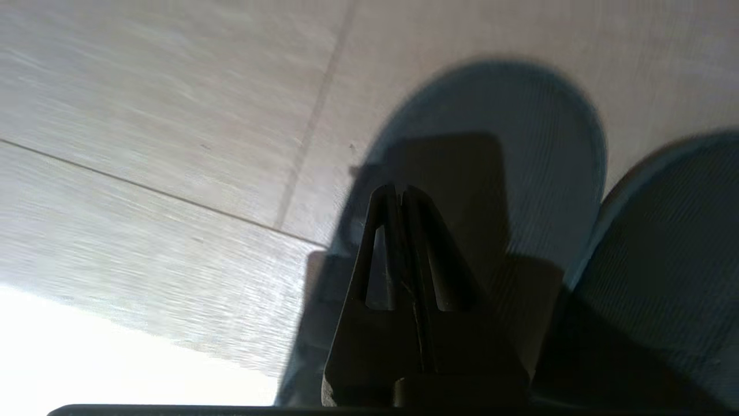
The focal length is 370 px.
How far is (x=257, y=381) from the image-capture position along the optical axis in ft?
0.604

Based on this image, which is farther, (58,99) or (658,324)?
(58,99)

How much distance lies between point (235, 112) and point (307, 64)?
4.5 centimetres

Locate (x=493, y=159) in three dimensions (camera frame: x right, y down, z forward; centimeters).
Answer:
(5.7, -2.3, 17.7)

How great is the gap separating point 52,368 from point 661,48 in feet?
1.143

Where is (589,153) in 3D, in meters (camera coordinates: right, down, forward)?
(0.105, -0.027, 0.181)

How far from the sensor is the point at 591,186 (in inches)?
6.95

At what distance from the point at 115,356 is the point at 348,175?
5.85 inches

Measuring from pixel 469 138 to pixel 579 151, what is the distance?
0.053 metres

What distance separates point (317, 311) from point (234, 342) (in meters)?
0.044

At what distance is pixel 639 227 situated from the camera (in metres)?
0.175

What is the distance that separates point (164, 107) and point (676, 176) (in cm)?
26.0

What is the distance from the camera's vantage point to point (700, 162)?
0.602 ft

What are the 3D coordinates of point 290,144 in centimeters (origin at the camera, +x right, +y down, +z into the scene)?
(-4.2, -3.3, 19.1)

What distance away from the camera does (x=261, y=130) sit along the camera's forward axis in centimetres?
19.1

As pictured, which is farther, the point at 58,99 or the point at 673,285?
the point at 58,99

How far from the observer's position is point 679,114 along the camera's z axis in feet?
0.612

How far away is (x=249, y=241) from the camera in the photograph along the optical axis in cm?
18.8

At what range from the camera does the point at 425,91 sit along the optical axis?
0.191 metres

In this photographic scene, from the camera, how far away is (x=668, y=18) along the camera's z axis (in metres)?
0.189
